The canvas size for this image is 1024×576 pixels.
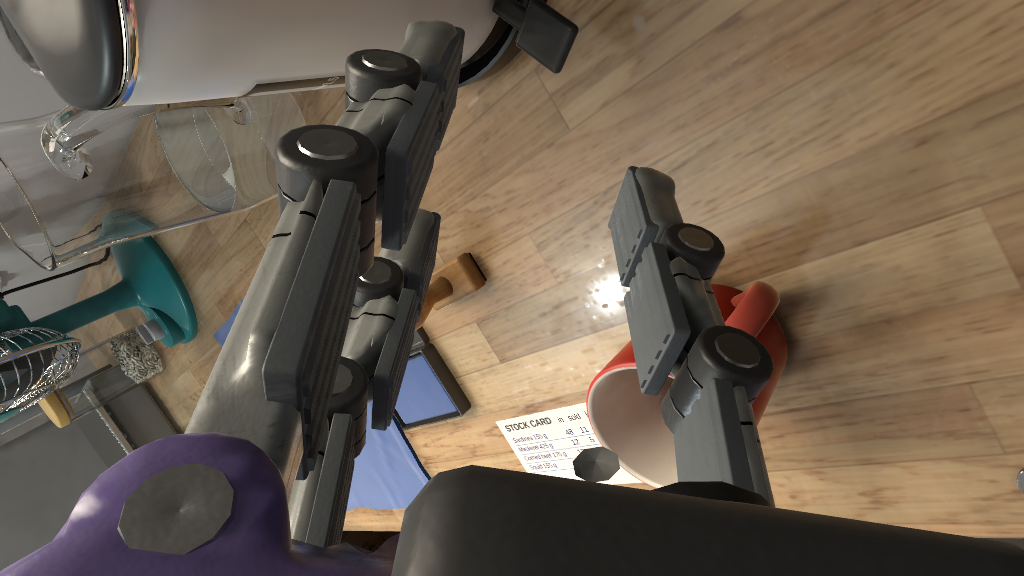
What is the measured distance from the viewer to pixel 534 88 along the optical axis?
359 millimetres

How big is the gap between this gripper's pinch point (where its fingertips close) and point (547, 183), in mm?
238

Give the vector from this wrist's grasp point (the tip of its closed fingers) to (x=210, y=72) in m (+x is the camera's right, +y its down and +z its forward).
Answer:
(-0.121, -0.064, 0.073)

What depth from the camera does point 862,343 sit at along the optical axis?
309 millimetres

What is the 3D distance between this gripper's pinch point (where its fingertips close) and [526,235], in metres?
0.26

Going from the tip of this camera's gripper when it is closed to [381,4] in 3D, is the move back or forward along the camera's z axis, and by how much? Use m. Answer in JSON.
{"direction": "forward", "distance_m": 0.100}

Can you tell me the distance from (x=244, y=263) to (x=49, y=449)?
10.308 ft

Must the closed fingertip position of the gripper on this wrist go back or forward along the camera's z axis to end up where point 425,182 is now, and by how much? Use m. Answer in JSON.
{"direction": "back", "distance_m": 0.036}

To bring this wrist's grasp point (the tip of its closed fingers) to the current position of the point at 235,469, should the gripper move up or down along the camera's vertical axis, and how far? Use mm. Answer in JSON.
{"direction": "down", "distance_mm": 33}

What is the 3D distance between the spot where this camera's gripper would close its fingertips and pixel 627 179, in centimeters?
3.0

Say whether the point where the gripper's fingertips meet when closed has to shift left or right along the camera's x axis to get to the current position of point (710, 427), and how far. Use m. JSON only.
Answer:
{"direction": "right", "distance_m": 0.029}

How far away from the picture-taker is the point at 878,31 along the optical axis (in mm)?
247

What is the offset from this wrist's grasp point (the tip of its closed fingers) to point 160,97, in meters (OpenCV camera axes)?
(-0.142, -0.056, 0.077)

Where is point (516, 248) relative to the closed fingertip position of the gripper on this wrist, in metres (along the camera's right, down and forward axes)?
(-0.002, -0.011, 0.275)

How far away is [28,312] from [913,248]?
1.48m

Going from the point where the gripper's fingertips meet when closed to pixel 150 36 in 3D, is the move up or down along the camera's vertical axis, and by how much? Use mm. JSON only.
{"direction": "up", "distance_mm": 66}

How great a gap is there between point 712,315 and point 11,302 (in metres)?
1.36

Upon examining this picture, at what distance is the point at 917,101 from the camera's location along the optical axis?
0.821 feet

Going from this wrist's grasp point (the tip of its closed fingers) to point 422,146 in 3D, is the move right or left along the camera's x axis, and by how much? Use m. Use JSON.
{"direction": "left", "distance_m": 0.021}

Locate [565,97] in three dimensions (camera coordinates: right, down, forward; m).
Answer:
(0.032, -0.113, 0.349)
